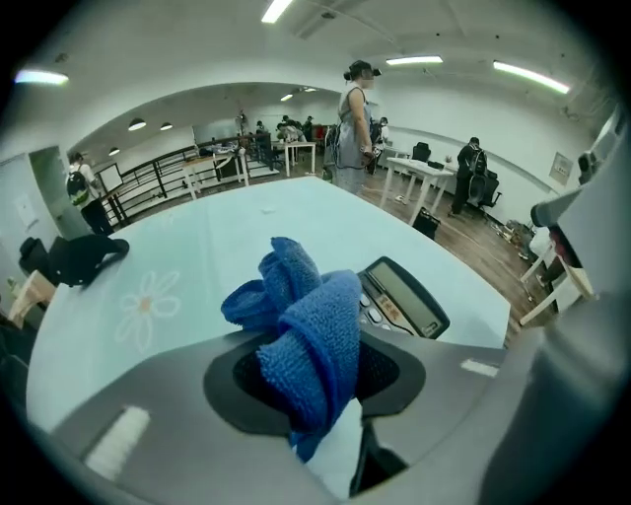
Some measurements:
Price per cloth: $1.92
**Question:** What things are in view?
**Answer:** A blue cloth, a calculator, tables, chairs, ceiling lights and several people are in view.

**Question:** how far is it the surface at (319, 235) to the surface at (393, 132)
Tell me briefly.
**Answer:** They're about 553 centimeters apart.

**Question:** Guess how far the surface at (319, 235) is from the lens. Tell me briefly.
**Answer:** 30 centimeters or so.

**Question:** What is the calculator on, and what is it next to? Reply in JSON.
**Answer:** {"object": "calculator", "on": "table", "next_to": "blue cloth"}

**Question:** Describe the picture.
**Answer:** A gripper's wide-angle view shows a blue cloth in front of a calculator on a pale table, with people and work tables in the room behind.

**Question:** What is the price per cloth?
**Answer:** $1.92 per cloth

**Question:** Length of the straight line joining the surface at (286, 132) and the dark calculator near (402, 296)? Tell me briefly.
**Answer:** Around 408 centimeters, point to point.

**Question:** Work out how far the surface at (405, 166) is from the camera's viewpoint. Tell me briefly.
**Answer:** Roughly 134 centimeters from the viewpoint.

